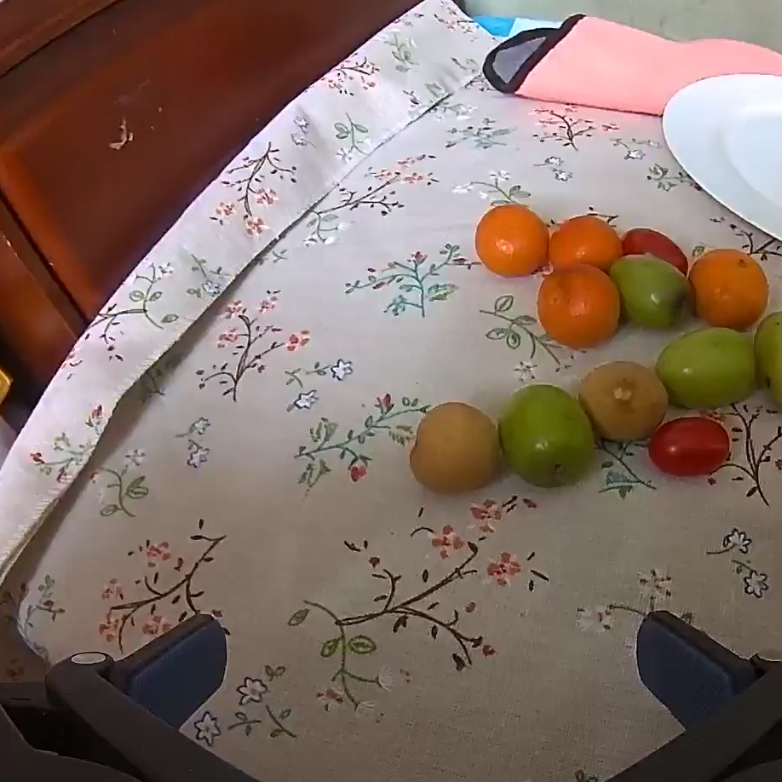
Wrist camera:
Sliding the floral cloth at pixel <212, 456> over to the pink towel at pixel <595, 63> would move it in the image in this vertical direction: up.
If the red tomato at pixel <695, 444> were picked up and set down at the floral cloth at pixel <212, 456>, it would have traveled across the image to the left.
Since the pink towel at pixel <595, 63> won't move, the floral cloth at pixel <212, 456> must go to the right in the image to meet it.
